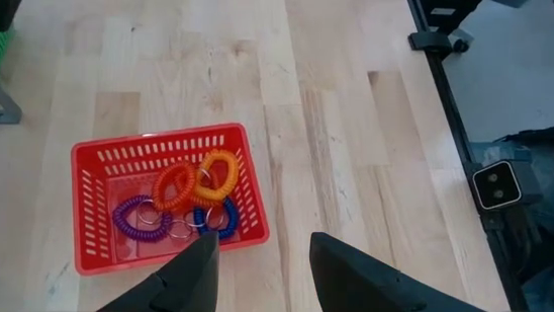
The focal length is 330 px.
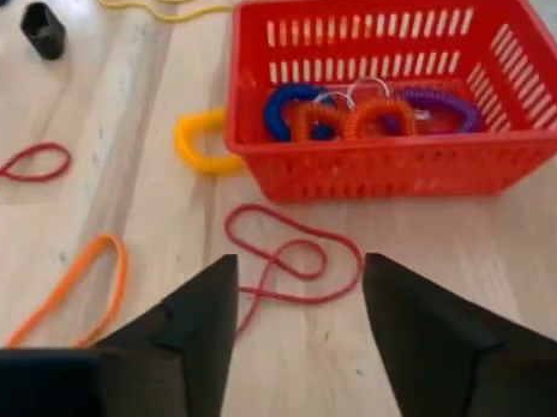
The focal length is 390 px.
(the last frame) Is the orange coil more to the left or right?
Right.

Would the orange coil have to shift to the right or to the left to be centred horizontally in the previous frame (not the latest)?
Right.

